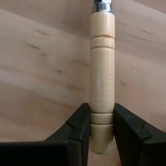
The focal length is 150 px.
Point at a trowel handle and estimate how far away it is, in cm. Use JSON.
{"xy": [102, 75], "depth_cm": 9.7}
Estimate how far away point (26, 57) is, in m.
0.126
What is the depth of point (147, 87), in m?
0.139
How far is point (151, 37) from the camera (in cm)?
13.4
